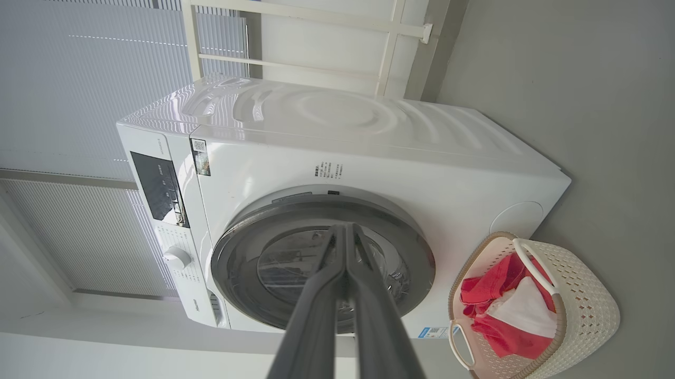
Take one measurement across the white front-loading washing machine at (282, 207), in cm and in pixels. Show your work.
Real span ≈ 74.3 cm
Edges: (144, 193), (531, 233)
Span in pixels = √((531 − 144)² + (233 − 193)²) = 389 px
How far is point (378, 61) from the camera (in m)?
1.194
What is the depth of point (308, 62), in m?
1.185
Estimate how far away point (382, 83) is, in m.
1.214
